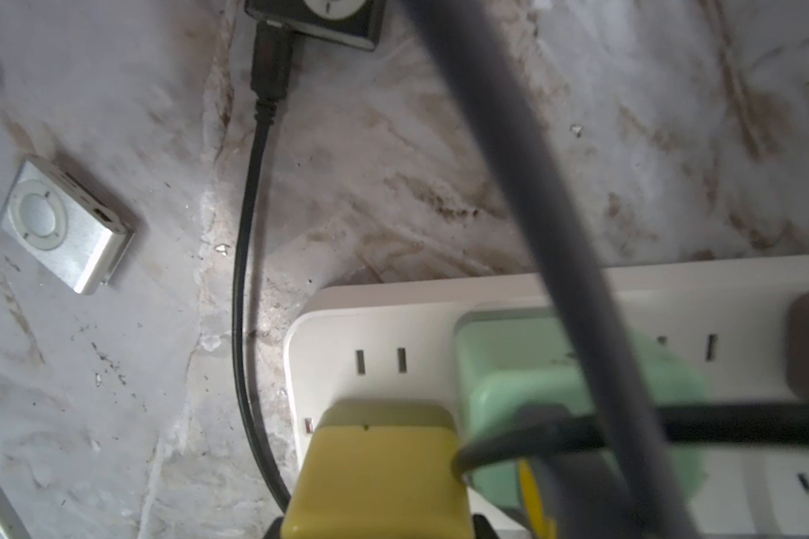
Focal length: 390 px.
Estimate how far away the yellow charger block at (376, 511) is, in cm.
8.0
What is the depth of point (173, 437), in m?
0.16
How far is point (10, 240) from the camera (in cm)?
14.7
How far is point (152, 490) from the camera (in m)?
0.17
